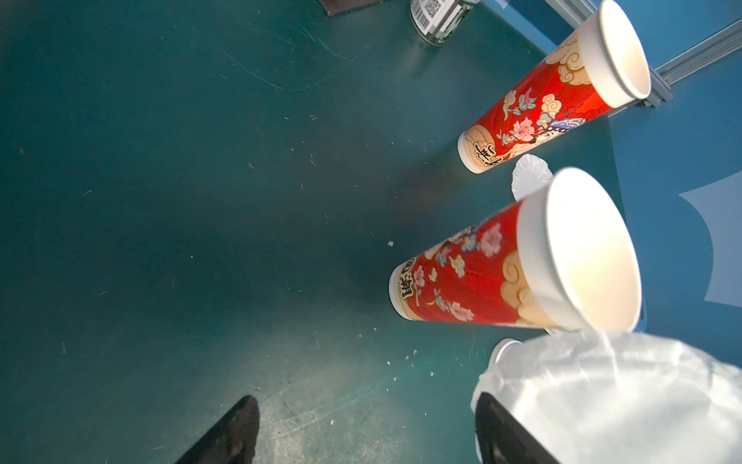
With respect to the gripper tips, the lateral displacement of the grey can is 9.4 centimetres right.
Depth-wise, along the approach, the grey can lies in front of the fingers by 37.8 centimetres.
